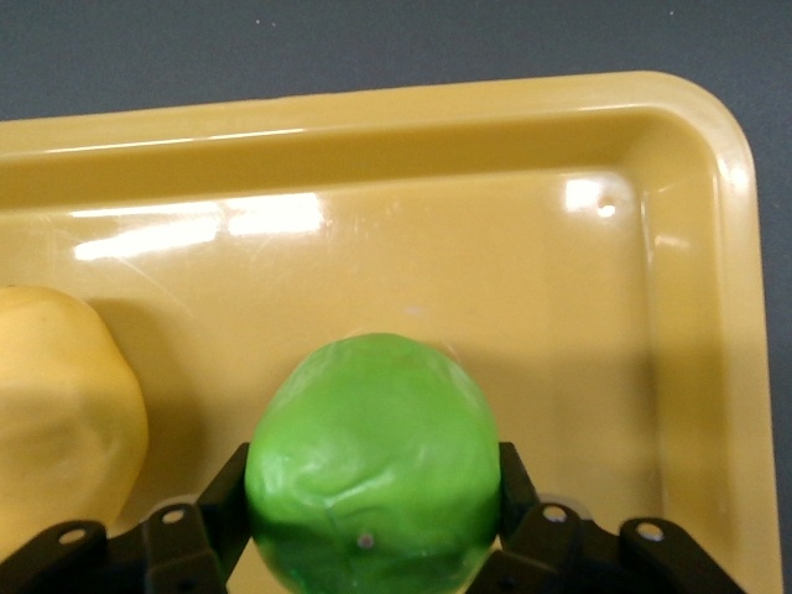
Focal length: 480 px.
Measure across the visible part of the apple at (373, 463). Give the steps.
Actual span ≈ 6.6 cm
Edge pixels: (246, 463), (499, 463)
Apparent span = 499 - 246 = 253 px
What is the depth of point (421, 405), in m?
0.121
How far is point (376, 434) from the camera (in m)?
0.114
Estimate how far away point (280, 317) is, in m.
0.189
